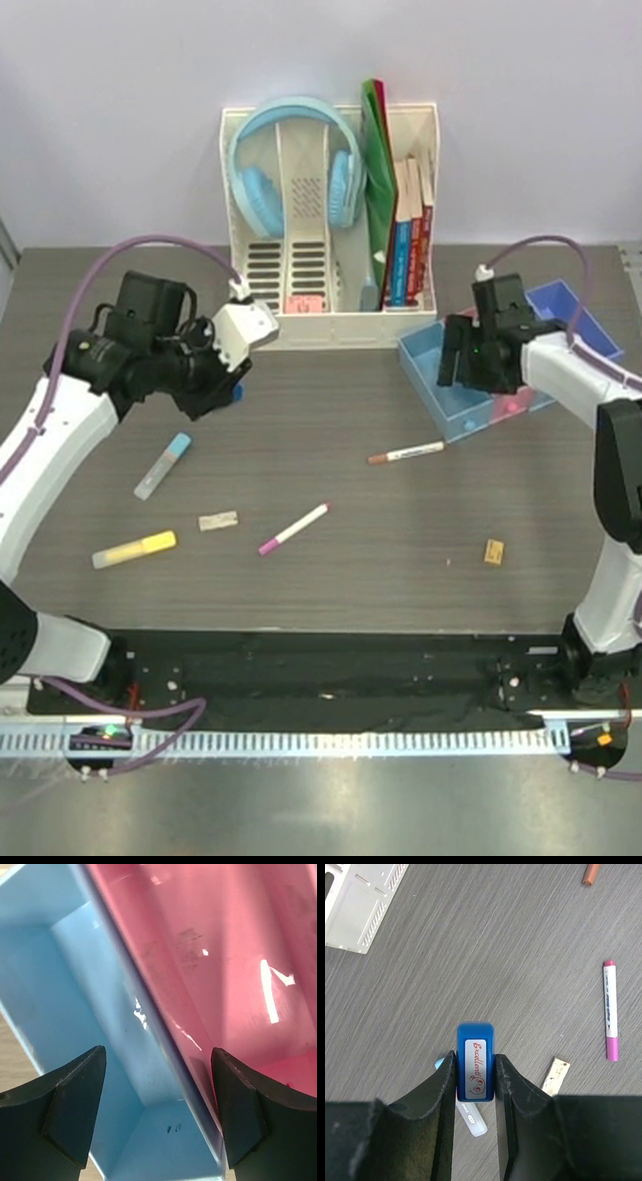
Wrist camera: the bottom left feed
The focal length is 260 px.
**depth of the spot at pixel <10, 899>
Roughly is fine. Answer in a sentence.**
The depth of the spot at pixel <10, 899> is 13 cm.

**How far from the camera would you say the spot at pixel <219, 1050> is? Roughly is fine. Answer in a sentence.**
The z-distance from the camera to the spot at pixel <219, 1050> is 14 cm.

**how far apart the spot at pixel <164, 1117> and the spot at pixel <219, 1050>
Roughly is fine. Answer in a sentence.**
The real-world distance between the spot at pixel <164, 1117> and the spot at pixel <219, 1050> is approximately 7 cm.

